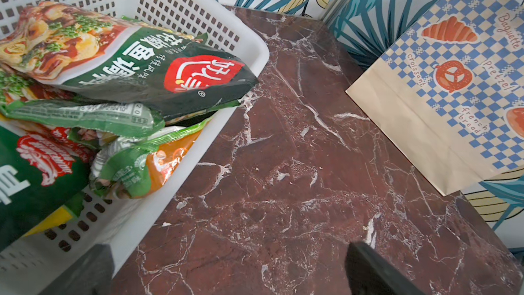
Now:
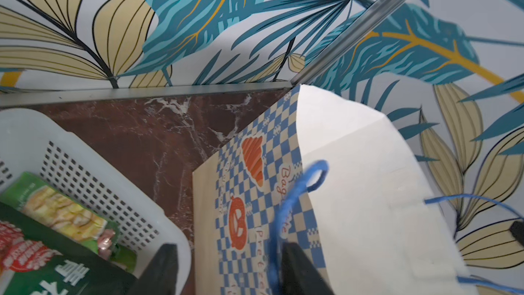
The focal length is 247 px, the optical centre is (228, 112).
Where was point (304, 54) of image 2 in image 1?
out of view
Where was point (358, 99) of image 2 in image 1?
[385, 11]
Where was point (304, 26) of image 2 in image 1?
out of view
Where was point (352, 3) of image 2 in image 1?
out of view
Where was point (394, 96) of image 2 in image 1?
out of view
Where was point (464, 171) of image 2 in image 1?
hidden
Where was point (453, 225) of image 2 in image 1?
hidden
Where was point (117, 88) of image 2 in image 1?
out of view
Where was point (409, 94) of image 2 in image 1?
out of view
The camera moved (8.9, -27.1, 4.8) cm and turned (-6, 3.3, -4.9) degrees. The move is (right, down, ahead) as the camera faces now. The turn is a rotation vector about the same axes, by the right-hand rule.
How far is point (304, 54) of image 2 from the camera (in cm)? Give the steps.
Match in image 1: out of view, so can't triangulate
Estimated depth ≈ 66.2 cm
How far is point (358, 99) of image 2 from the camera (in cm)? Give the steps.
Match in image 1: (385, 11)
Lens distortion: small, but non-square pixels can throw off triangulation
Estimated depth ≈ 64.8 cm
